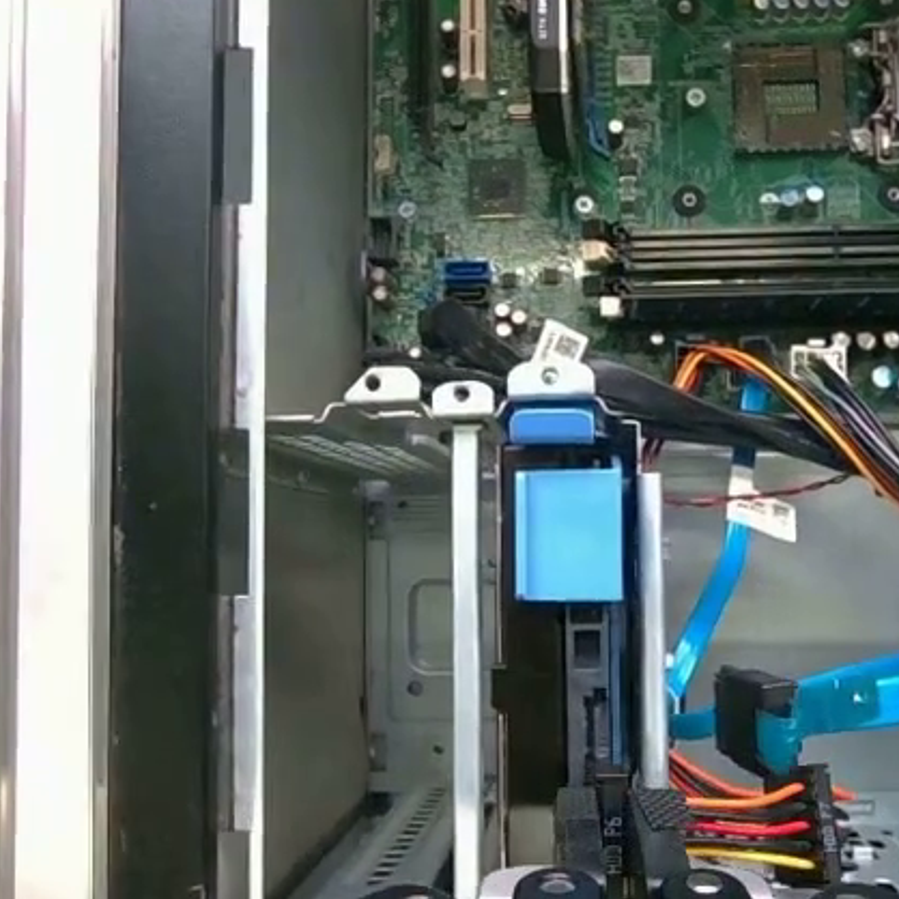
Depth reading at the processor chip located at (788, 87)? A rough figure will do. Tell me briefly.
About 12 inches from the camera.
